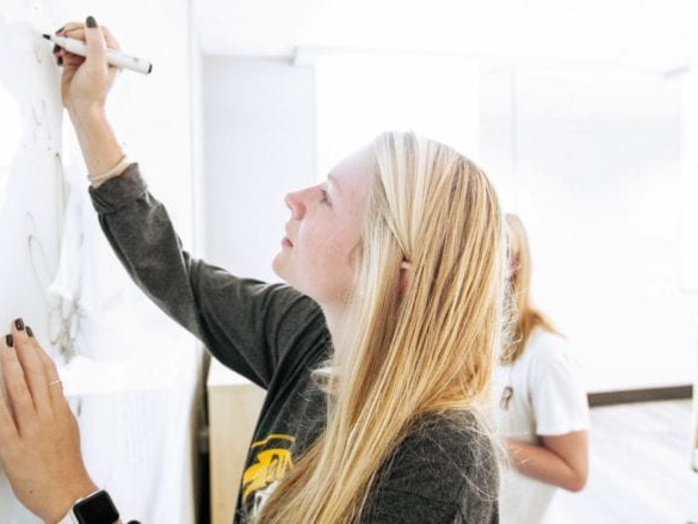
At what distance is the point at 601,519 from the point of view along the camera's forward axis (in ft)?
8.73

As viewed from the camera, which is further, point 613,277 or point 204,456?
point 613,277

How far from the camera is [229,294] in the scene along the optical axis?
3.19 ft

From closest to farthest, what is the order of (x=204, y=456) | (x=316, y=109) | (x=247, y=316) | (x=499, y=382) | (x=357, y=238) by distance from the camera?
(x=357, y=238), (x=247, y=316), (x=499, y=382), (x=204, y=456), (x=316, y=109)

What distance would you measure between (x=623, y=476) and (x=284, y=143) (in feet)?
9.96

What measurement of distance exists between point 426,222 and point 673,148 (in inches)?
177

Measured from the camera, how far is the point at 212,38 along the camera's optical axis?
3.23m

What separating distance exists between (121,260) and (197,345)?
1.35 m

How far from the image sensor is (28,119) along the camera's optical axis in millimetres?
436

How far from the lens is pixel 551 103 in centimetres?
405

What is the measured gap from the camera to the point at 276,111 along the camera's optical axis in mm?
3684

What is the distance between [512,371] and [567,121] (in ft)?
11.1

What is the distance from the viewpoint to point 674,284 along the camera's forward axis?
4342mm

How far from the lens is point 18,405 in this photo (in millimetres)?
408

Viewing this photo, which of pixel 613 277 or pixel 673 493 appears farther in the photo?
pixel 613 277

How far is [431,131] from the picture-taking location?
3.95 m

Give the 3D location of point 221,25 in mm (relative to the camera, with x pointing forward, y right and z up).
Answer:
(3026, -776, 1431)

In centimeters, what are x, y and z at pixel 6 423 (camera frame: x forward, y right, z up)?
(39, -27, -13)

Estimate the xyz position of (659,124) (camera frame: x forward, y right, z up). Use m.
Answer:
(4.27, 2.50, 1.11)

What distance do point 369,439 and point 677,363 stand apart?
4612mm

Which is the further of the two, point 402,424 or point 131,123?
point 131,123

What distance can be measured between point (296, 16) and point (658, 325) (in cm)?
369

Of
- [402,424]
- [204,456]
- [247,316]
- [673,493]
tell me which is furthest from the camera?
[673,493]
